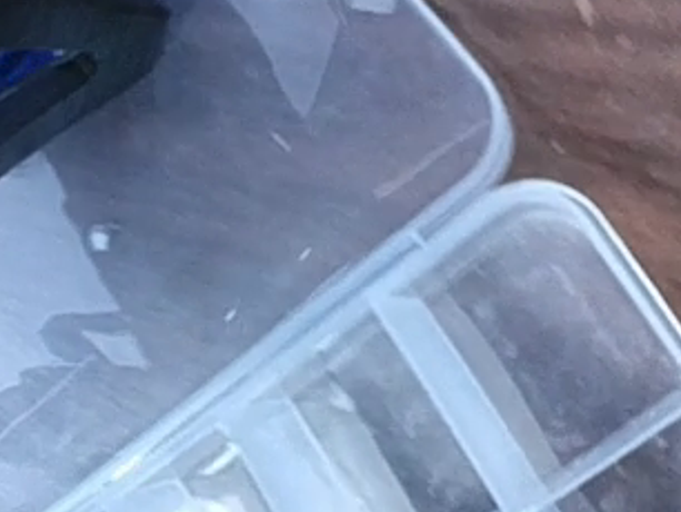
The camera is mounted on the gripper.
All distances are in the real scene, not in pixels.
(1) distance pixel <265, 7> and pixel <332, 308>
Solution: 0.049 m
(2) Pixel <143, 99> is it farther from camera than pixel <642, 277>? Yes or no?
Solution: yes
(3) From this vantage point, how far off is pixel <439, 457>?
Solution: 0.103 m
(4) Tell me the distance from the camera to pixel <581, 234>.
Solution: 0.097 m
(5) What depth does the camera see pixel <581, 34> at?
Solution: 0.098 m
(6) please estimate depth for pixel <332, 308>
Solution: 0.110 m
